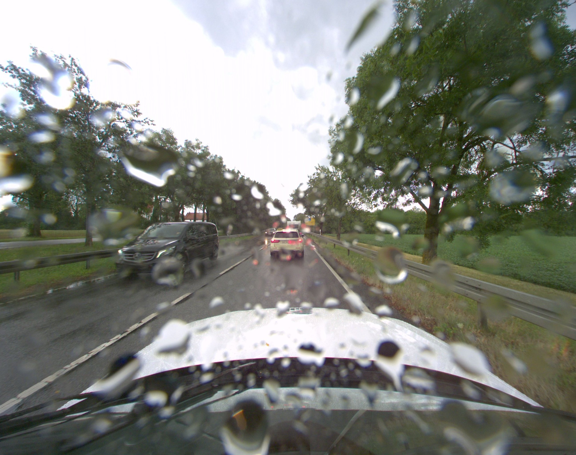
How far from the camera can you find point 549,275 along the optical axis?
35.8ft

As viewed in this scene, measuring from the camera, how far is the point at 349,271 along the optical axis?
754cm

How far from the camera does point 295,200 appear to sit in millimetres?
47268

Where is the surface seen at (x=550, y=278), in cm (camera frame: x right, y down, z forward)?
(1274, 252, 1063)

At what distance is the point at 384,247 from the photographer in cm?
2840

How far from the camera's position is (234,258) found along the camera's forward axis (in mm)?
11317

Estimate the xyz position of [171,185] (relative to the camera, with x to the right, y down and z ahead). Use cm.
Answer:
(-1508, -503, 2701)

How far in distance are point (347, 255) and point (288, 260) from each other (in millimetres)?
2992

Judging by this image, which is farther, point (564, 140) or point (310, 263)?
point (310, 263)

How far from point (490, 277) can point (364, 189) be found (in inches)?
327

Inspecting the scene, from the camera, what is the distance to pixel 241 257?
37.6 feet

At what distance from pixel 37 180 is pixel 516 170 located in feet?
75.6

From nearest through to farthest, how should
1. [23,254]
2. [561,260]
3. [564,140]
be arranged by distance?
1. [564,140]
2. [23,254]
3. [561,260]

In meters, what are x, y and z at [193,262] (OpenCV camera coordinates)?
(-3.78, 1.36, 8.26)

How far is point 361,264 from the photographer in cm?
781

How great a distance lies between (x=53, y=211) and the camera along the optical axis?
175 ft

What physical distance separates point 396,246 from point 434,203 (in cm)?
1924

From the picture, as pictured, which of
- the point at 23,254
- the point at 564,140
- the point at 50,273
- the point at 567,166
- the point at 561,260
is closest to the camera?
the point at 564,140

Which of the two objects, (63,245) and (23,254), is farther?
(63,245)

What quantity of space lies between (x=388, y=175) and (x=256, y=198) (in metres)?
30.2

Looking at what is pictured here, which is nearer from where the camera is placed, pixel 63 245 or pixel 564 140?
pixel 564 140

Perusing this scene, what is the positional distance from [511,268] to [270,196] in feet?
187

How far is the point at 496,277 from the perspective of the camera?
1130 cm
